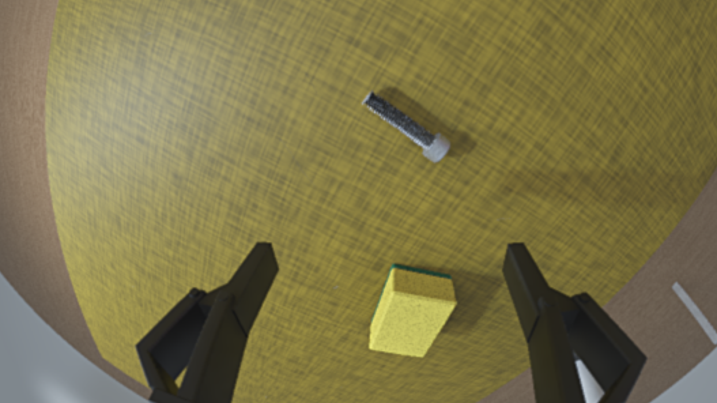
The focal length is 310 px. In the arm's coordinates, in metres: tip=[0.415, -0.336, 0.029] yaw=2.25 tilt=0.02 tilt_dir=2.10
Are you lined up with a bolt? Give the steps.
Bolt: at (402, 121)
Going straight down, the gripper lands at: (392, 170)
Offset right in the image ~ 0.008 m
Offset up in the image ~ 0.040 m
Image right, in the arm's axes = (cos(yaw), sin(yaw)) = (cos(2.25), sin(2.25)) = (-0.628, 0.778)
Image up, in the arm's axes = (-sin(yaw), cos(yaw)) = (-0.778, -0.628)
Move = offset right * image right + offset up * image up = 0.008 * (-0.628, 0.778) + 0.040 * (-0.778, -0.628) = (-0.036, -0.019) m
Target = tip + move = (0.415, -0.336) + (-0.036, -0.019) = (0.379, -0.355) m
Length of the move = sqrt((-0.036)**2 + (-0.019)**2) = 0.041 m
Lined up (within 0.02 m)? 0.041 >= 0.02, so no
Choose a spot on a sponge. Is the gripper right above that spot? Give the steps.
Sponge: at (411, 311)
Going straight down, the gripper lands at: (392, 170)
Offset right in the image ~ 0.014 m
Offset up in the image ~ -0.110 m
Image right, in the arm's axes = (cos(yaw), sin(yaw)) = (cos(2.25), sin(2.25)) = (-0.628, 0.778)
Image up, in the arm's axes = (-sin(yaw), cos(yaw)) = (-0.778, -0.628)
Move = offset right * image right + offset up * image up = 0.014 * (-0.628, 0.778) + (-0.110) * (-0.778, -0.628) = (0.077, 0.080) m
Target = tip + move = (0.415, -0.336) + (0.077, 0.080) = (0.492, -0.256) m
Length of the move = sqrt(0.077**2 + 0.080**2) = 0.111 m
Lined up (within 0.02 m)? 0.111 >= 0.02, so no
